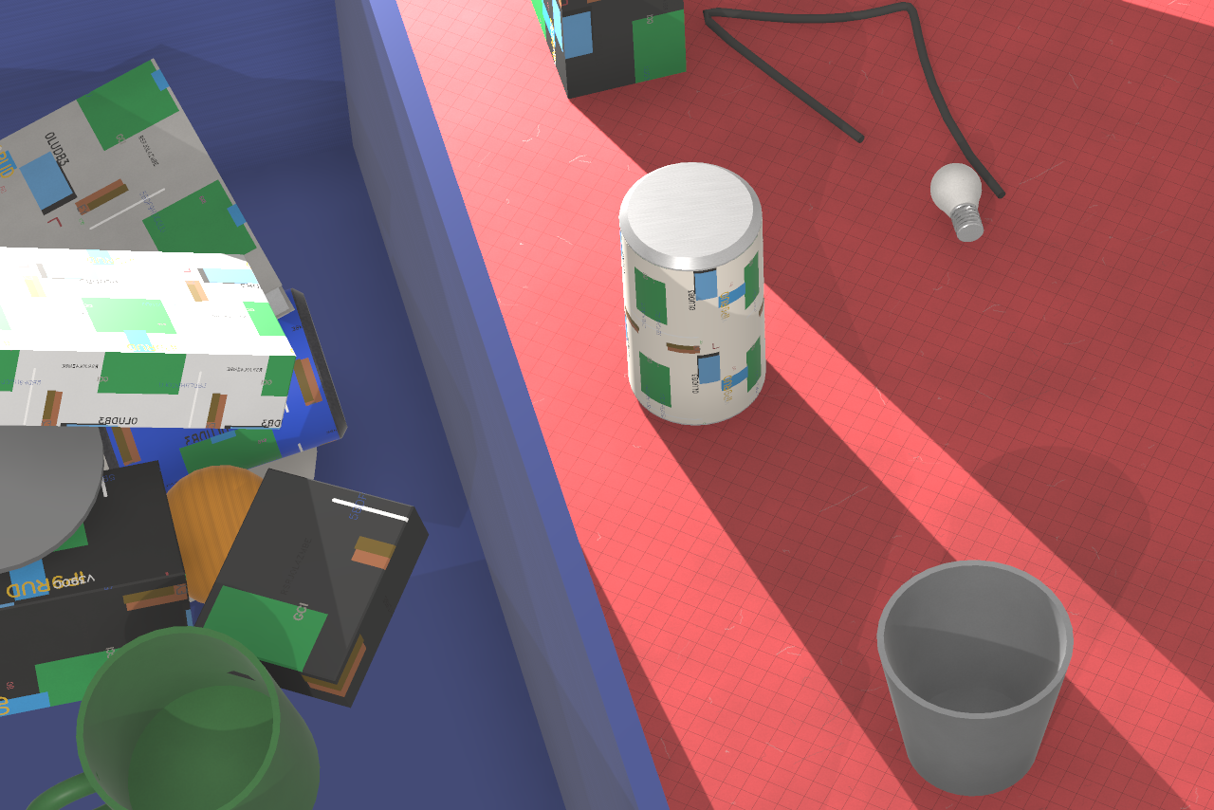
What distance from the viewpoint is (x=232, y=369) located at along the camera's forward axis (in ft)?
6.595

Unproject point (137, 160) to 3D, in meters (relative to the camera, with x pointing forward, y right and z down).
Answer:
(2.191, -0.221, -0.115)

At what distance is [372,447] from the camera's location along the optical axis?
221.6 cm

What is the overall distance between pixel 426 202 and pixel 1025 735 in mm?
354

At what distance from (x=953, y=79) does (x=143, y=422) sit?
537mm

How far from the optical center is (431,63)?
2.375 metres

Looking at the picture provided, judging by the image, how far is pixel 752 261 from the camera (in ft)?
7.037

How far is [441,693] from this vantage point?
2.124 meters

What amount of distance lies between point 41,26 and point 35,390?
11.52 inches

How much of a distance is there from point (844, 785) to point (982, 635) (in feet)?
0.300

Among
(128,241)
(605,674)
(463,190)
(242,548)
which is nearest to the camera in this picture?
(605,674)

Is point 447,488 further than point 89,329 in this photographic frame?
Yes

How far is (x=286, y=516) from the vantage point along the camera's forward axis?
199.8 cm

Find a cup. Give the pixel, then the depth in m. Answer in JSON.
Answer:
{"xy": [974, 671], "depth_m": 2.107}

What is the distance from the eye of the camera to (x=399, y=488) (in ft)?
7.216

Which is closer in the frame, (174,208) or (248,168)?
(174,208)

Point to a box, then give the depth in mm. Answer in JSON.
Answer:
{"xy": [315, 582], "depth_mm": 1979}

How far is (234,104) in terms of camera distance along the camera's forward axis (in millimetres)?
2293

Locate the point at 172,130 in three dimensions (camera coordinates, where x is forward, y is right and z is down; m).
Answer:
(2.197, -0.205, -0.130)
